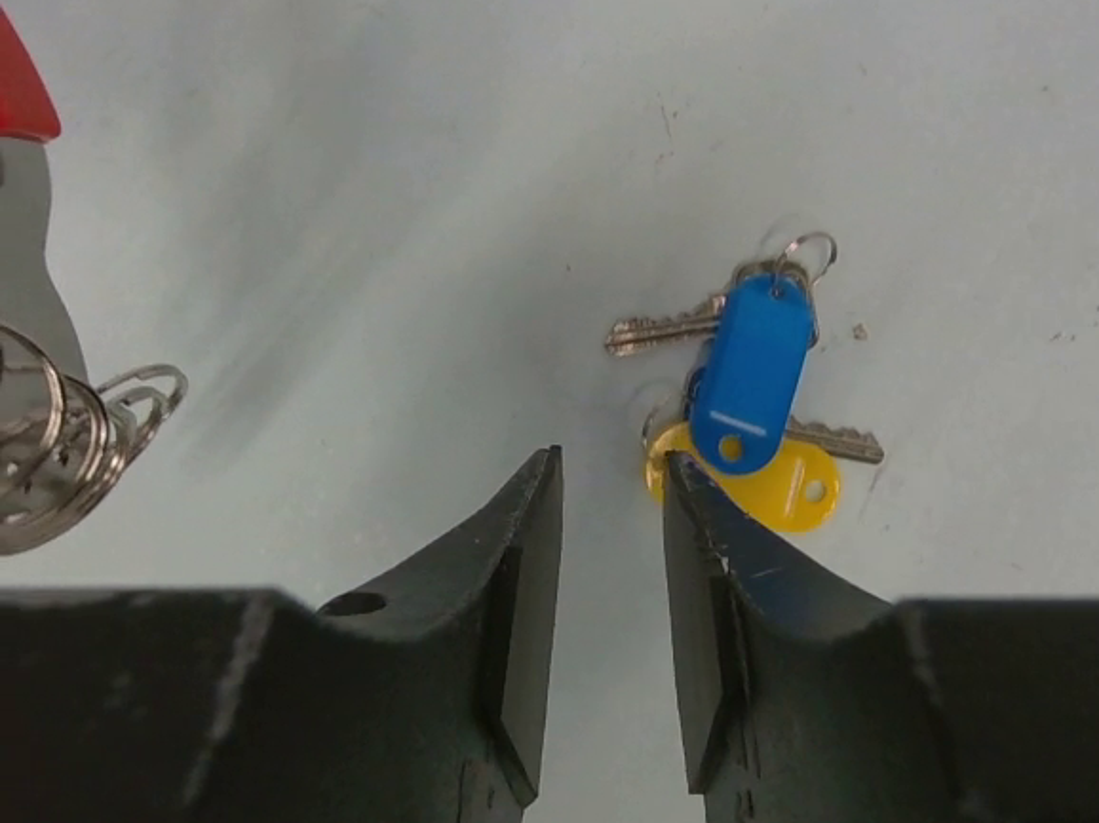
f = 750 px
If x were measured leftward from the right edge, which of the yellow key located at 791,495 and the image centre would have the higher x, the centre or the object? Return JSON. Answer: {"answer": "the centre"}
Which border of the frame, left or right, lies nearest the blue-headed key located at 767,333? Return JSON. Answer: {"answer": "right"}
